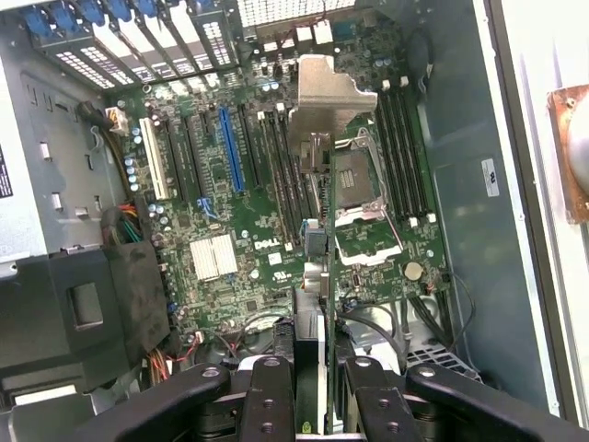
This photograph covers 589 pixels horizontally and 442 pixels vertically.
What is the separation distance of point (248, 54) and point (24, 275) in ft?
0.953

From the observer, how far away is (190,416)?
0.301ft

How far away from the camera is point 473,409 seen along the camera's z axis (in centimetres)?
8.8

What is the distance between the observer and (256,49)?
0.379 metres

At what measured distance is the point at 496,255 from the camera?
0.962 ft

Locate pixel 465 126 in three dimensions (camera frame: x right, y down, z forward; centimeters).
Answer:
(14.7, -8.5, 30.9)

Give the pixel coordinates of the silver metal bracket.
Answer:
(318, 87)

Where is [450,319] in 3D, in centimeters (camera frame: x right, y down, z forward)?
(18.1, 10.9, 41.7)

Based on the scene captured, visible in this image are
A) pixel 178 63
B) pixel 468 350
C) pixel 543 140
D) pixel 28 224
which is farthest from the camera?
pixel 543 140

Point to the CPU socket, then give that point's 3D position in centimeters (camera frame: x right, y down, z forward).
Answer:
(359,184), at (7.1, -4.4, 39.4)

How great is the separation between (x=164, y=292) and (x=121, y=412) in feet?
1.076

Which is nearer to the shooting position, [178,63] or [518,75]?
[518,75]

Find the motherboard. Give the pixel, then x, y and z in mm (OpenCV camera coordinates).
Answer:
(240, 250), at (-58, 27, 394)

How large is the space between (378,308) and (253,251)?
153mm

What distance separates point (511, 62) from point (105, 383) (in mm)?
370

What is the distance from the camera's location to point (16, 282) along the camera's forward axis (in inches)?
9.58

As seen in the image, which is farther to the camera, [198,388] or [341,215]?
[341,215]

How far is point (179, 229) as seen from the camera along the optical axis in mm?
391

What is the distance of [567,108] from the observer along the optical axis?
0.414 metres

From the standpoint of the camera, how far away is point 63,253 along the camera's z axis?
0.851 ft
